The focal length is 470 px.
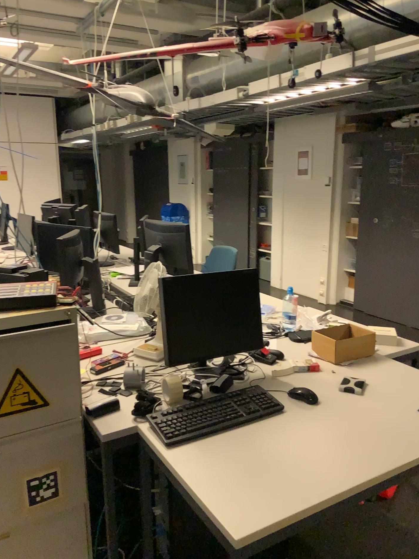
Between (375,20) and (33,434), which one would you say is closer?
(33,434)

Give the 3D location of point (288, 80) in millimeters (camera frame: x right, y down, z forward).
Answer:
(541, -1352, 3201)

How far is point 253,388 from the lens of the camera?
5.97ft

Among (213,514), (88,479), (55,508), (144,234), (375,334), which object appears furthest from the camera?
(144,234)

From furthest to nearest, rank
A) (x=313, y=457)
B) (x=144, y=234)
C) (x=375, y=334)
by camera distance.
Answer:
(x=144, y=234) > (x=375, y=334) > (x=313, y=457)

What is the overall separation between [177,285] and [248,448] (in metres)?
0.67

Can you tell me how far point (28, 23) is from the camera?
3829 millimetres

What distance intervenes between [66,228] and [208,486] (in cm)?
244

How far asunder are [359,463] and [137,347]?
122 cm

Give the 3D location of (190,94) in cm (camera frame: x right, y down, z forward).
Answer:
(-17, -168, 426)

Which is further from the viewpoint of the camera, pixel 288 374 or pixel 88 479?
pixel 288 374

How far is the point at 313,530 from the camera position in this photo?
6.86 ft

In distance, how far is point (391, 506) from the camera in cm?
224

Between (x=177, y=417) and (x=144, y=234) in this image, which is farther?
(x=144, y=234)

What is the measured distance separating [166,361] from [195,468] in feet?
2.00

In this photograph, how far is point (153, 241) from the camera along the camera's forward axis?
3.10 metres

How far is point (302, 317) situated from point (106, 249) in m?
2.07

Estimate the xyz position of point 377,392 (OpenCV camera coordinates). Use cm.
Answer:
(64, 43, 179)

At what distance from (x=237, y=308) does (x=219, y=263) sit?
1756 millimetres

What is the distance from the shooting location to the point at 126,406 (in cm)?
171

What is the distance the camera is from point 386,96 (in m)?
3.45

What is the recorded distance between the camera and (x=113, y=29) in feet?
11.9

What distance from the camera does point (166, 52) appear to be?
1911 mm
